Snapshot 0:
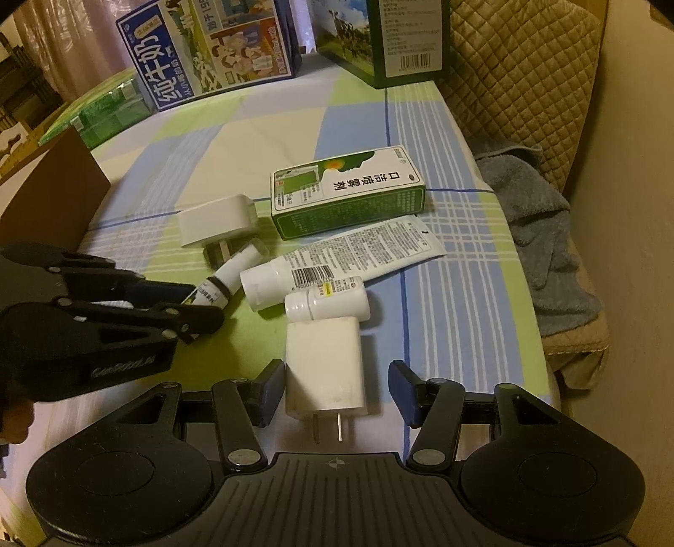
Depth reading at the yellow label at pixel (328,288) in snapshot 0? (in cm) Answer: 18.3 cm
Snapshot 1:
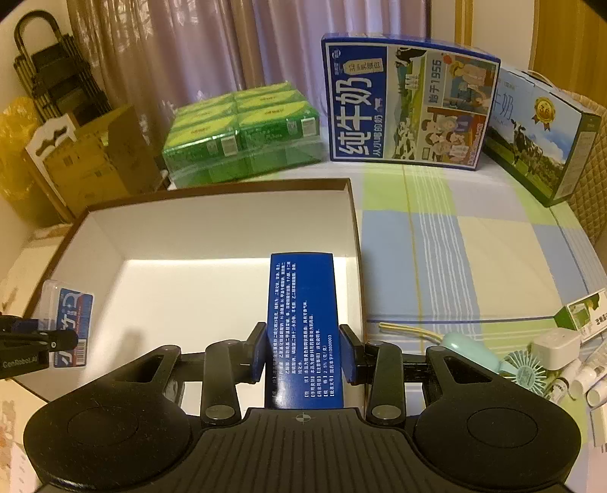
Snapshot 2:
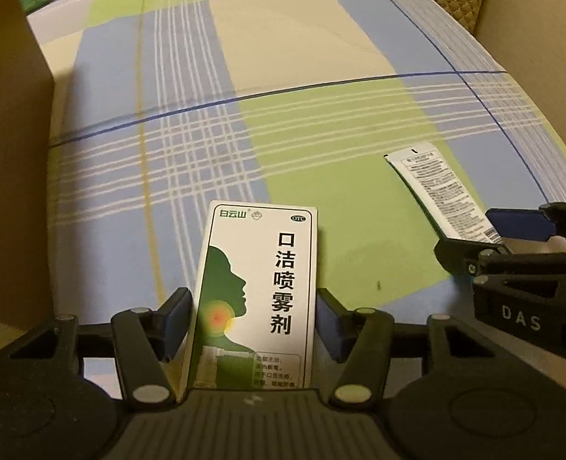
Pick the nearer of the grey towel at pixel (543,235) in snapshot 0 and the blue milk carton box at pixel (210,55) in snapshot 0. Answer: The blue milk carton box
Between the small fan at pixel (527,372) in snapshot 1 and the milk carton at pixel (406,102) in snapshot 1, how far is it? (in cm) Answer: 40.3 cm
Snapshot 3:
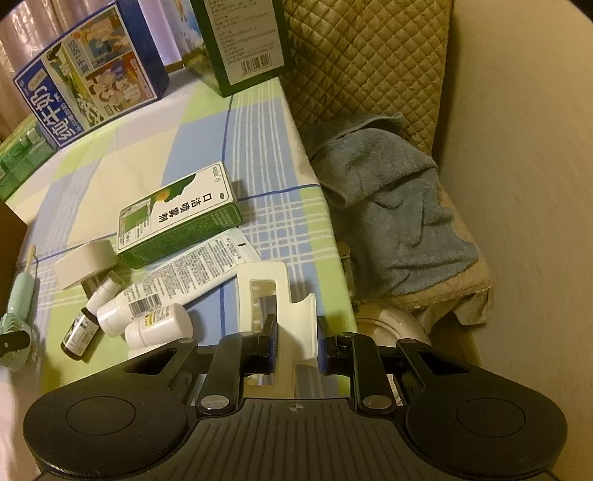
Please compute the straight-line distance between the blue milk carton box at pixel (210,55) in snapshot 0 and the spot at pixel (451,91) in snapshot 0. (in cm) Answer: 44.0 cm
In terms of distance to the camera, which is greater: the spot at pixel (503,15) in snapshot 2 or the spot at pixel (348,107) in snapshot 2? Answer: The spot at pixel (503,15) in snapshot 2
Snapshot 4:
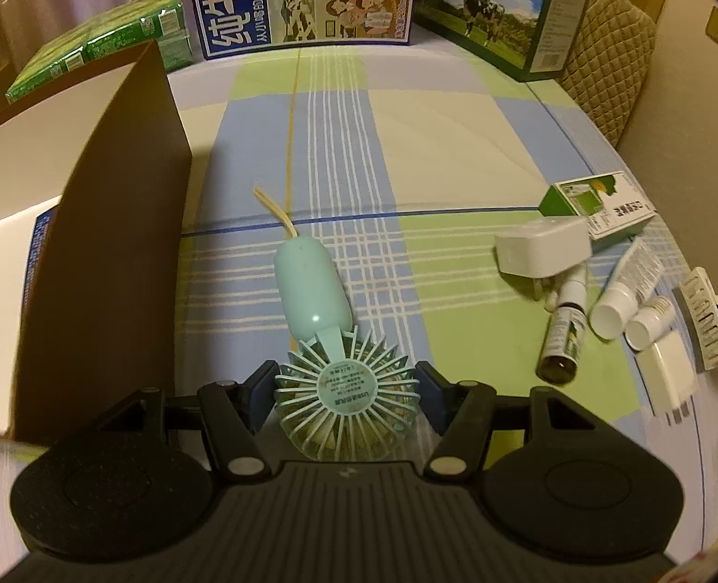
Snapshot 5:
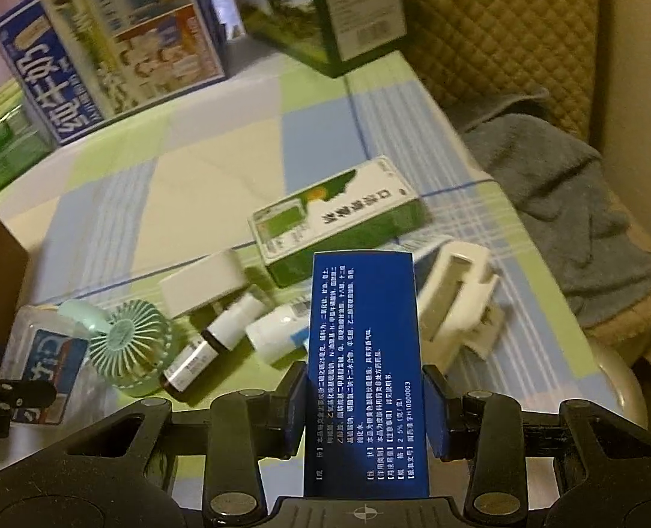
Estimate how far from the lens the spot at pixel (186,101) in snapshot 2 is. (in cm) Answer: 24.7 cm
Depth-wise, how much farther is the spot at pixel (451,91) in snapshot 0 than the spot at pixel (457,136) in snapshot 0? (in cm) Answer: 19.5 cm
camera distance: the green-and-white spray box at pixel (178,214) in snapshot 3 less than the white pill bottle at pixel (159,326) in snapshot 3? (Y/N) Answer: N
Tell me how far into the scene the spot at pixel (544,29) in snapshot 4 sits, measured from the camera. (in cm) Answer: 28.5 cm
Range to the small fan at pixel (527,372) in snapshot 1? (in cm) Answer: 19.5 cm
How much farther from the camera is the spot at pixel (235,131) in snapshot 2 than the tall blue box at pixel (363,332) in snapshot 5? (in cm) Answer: 10.1 cm
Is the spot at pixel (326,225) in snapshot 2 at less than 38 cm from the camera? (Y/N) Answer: Y
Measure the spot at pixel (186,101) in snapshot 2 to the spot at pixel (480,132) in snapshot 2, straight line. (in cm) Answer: 24.9 cm
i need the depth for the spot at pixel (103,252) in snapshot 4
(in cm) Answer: 11.2 cm
